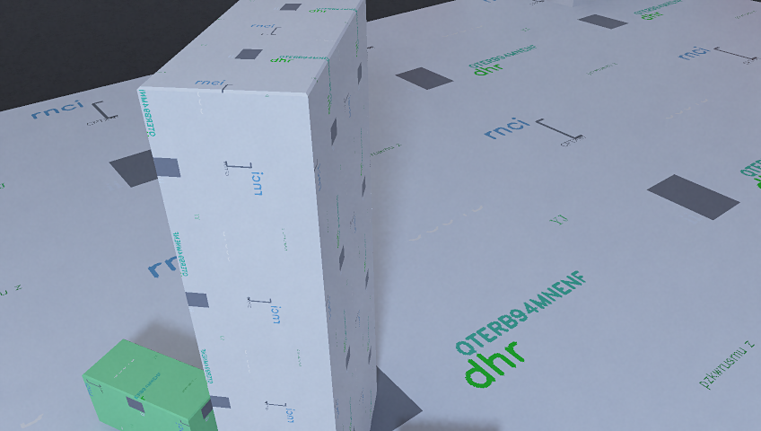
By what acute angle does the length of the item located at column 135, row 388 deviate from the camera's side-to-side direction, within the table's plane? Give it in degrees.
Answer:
26
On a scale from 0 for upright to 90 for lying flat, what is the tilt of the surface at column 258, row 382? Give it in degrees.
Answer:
0
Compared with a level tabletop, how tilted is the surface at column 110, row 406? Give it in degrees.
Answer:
90
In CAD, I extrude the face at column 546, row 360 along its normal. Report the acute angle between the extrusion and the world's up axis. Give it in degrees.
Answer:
0
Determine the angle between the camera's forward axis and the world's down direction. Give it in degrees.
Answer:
57
